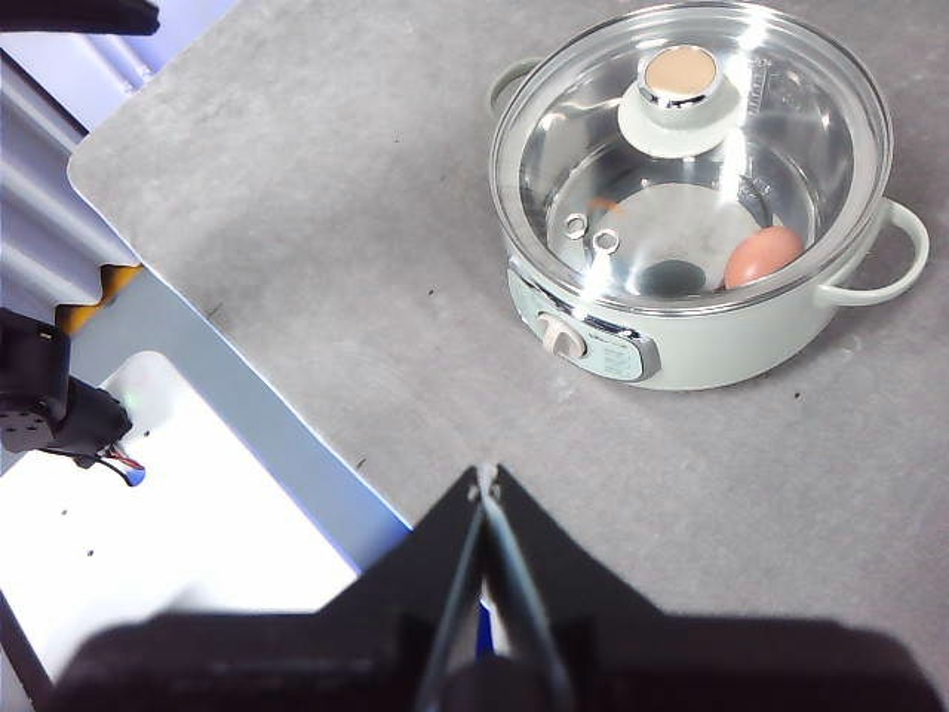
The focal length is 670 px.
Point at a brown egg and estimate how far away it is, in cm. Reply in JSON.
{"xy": [773, 248], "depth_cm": 42.6}
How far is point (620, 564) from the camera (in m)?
0.456
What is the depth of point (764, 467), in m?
0.461
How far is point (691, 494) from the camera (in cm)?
46.4
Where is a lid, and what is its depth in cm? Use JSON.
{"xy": [719, 192], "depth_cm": 51.3}
